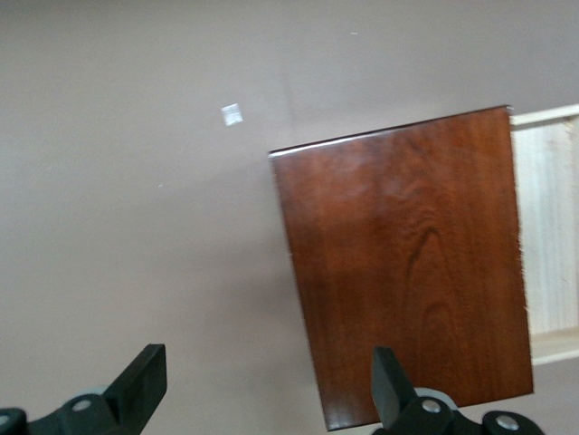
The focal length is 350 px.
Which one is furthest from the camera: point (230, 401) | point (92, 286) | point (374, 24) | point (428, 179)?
point (230, 401)

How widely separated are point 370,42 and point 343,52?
0.04 metres

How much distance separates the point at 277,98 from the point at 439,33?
0.27m

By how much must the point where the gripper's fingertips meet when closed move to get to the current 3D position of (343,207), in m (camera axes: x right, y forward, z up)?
(0.065, 0.210, 0.077)

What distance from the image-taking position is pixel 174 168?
572 mm

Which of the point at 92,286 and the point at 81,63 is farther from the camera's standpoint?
the point at 92,286

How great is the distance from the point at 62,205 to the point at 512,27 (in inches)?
30.49

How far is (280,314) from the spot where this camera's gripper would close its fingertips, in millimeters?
467

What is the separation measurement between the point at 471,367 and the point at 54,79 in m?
0.72

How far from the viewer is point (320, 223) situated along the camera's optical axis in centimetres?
37.7

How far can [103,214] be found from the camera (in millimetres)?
584

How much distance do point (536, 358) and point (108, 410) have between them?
0.52 metres

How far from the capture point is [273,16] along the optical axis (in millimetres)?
532

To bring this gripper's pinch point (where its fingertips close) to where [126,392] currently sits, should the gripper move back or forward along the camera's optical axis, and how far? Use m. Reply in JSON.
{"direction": "back", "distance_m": 0.049}

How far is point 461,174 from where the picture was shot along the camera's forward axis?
0.37 metres

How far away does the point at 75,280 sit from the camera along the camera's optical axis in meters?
0.60

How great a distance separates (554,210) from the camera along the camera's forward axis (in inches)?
18.64

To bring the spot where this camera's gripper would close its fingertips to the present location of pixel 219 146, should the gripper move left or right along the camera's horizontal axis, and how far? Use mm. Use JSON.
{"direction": "left", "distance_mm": 107}

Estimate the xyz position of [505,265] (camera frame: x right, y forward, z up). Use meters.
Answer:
(0.238, 0.389, -0.050)

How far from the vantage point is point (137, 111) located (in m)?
0.56

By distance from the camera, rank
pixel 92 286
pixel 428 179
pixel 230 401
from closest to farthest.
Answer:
pixel 428 179
pixel 92 286
pixel 230 401

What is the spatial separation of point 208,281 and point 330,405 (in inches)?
11.55

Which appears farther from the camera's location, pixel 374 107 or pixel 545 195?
pixel 374 107

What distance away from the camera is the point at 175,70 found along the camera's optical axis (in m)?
0.54

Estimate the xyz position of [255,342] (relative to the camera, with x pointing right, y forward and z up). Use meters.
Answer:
(-0.066, 0.628, -0.217)

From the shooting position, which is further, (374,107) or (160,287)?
(160,287)

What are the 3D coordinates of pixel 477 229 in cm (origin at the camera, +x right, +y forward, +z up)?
(20.2, 38.2, -0.9)
